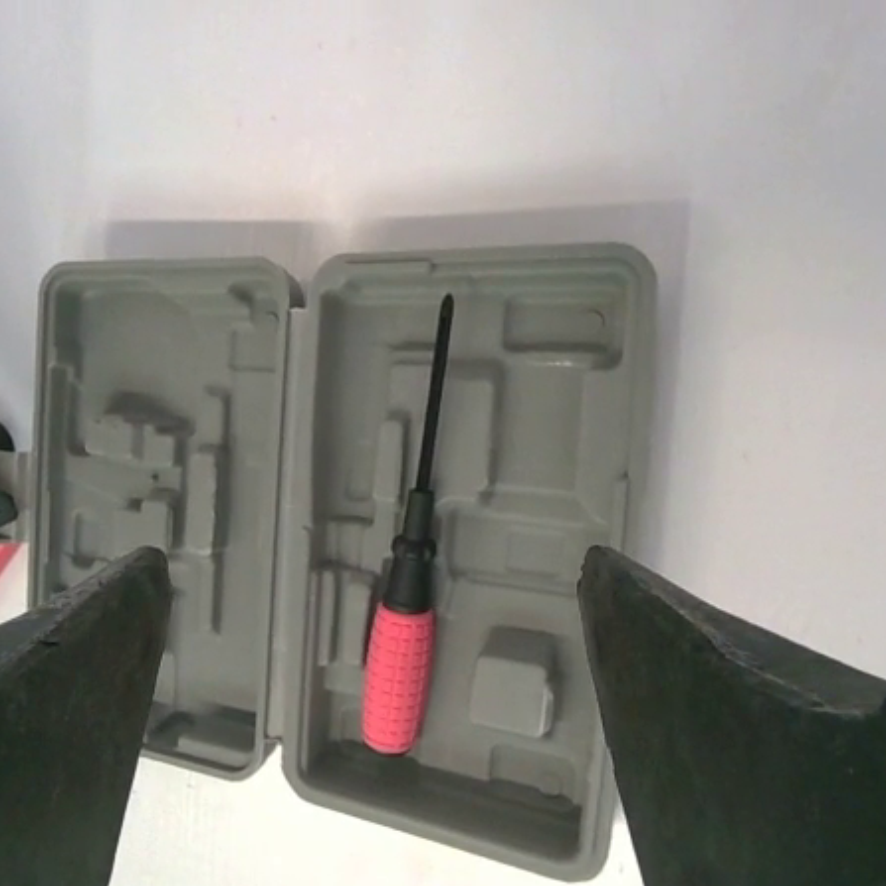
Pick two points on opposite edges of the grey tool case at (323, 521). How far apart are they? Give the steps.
Physical size ~ 19.6 cm
Edges: (299, 794), (347, 257)
Apparent size = sqrt((347 - 299)**2 + (794 - 257)**2) = 539 px
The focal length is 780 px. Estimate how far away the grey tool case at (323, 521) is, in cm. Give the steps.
Depth = focal length * physical size / apparent size = 780 * 19.6 / 539 = 28.4 cm
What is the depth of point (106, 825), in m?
0.12
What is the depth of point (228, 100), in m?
0.32
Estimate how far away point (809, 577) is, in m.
0.23
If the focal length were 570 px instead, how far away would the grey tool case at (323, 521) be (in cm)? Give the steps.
Depth = focal length * physical size / apparent size = 570 * 19.6 / 539 = 20.7 cm
